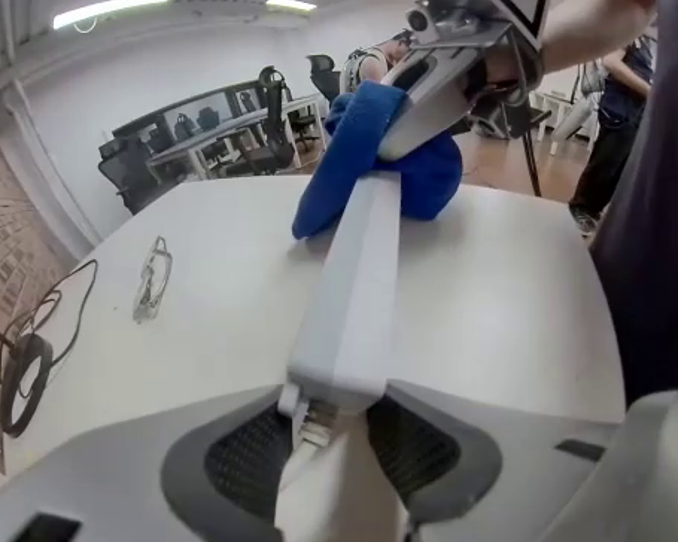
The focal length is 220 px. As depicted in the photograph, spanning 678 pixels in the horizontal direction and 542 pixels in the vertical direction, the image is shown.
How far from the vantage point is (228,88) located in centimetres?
309.4

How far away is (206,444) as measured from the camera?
49mm

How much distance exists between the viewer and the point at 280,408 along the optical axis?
78 mm

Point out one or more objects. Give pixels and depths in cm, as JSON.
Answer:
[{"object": "strip", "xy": [362, 274], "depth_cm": 10.8}, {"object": "bunched cloth", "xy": [416, 176], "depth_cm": 16.6}]

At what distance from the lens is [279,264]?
0.650ft

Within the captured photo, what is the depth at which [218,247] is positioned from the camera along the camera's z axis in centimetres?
23.9

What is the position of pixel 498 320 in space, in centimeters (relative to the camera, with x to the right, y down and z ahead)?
(10.1, 3.1, 12.5)

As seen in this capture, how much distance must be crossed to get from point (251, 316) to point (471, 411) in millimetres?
148

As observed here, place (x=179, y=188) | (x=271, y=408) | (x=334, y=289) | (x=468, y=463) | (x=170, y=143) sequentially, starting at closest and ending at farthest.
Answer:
(x=468, y=463) < (x=271, y=408) < (x=334, y=289) < (x=179, y=188) < (x=170, y=143)

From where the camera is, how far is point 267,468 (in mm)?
73

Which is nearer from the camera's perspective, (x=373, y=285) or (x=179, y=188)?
(x=373, y=285)

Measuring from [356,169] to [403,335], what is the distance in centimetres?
11.3

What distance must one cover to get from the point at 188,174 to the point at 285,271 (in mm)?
3141

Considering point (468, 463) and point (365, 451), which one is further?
point (365, 451)

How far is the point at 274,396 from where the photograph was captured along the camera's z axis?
8.4 cm

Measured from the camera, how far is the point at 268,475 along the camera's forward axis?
0.241ft

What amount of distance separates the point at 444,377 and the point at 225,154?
3.94 meters

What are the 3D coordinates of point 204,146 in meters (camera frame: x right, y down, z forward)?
(-1.185, -1.118, 1.665)
